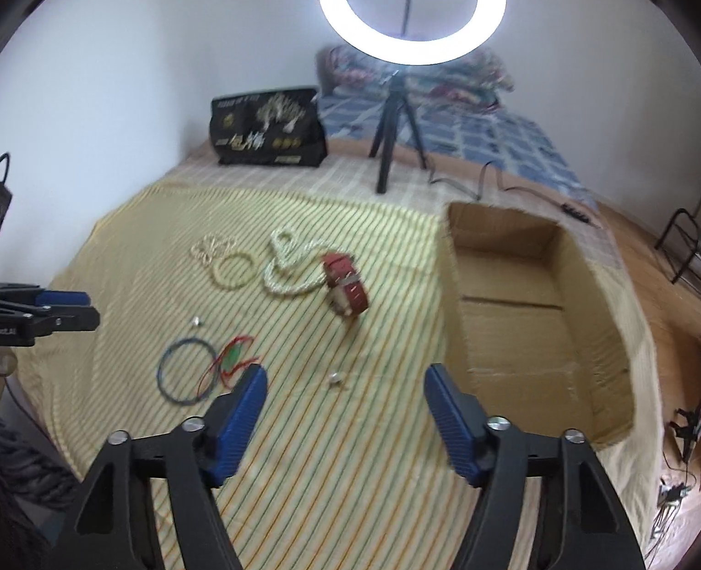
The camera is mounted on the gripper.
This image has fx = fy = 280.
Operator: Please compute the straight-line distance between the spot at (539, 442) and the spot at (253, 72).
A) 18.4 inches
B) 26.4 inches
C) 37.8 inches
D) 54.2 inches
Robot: C
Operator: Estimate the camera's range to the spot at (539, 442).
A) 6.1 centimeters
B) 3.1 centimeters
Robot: A
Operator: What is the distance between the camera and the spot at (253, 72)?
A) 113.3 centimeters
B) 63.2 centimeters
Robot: B
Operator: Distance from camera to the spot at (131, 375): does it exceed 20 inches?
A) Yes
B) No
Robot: B
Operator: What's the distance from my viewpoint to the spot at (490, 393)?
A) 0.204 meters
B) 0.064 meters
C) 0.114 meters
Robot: A
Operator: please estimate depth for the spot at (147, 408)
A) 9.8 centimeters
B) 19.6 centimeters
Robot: B
